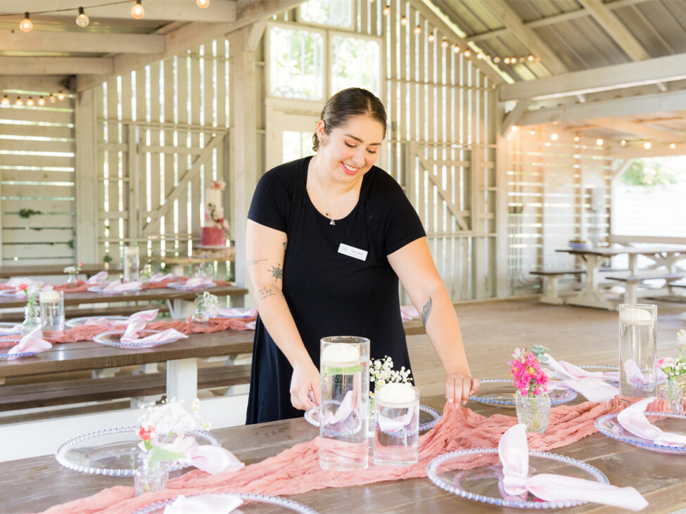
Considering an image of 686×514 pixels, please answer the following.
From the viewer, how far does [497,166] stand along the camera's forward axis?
10.9 meters

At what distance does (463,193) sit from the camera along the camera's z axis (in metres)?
10.7

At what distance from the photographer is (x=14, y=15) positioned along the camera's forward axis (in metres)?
6.01

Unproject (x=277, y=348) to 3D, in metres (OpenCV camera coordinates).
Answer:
(-0.19, 0.27, 2.13)

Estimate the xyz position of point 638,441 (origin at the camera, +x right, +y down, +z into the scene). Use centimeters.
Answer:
(64, 40, 158)

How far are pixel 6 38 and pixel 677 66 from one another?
6809 millimetres

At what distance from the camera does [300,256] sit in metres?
2.11

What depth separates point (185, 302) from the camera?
487 centimetres

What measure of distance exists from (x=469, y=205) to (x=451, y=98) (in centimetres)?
158

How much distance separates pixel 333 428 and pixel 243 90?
5.00 m

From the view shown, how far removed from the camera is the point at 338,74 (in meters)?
9.38

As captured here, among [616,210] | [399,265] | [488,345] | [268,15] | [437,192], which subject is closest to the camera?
[399,265]

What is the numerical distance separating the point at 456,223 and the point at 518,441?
941cm

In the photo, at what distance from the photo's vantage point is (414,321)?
3580 millimetres

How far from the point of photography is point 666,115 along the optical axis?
1031 centimetres

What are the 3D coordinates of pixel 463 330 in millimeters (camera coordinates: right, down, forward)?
(1342, 816, 8101)

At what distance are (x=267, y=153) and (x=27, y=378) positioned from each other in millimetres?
4102

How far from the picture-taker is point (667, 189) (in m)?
18.6

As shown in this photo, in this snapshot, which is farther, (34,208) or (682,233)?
(682,233)

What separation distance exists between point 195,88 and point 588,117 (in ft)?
17.1

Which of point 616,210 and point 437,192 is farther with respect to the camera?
point 616,210

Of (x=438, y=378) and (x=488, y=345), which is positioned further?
(x=488, y=345)

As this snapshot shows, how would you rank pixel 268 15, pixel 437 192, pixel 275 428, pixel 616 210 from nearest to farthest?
pixel 275 428 → pixel 268 15 → pixel 437 192 → pixel 616 210
